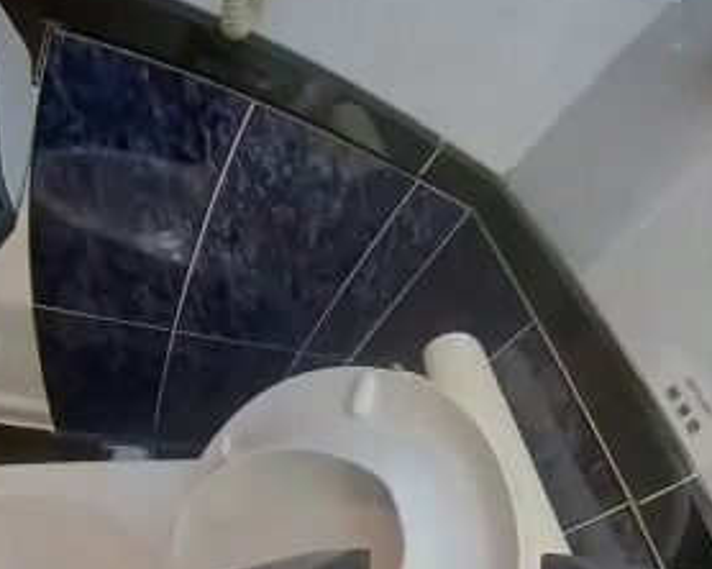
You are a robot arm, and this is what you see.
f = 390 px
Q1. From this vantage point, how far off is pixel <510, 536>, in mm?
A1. Maybe 175 mm.

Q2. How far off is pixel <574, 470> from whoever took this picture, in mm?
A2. Roughly 313 mm from the viewpoint.

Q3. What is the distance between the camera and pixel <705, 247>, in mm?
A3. It's 265 mm away.

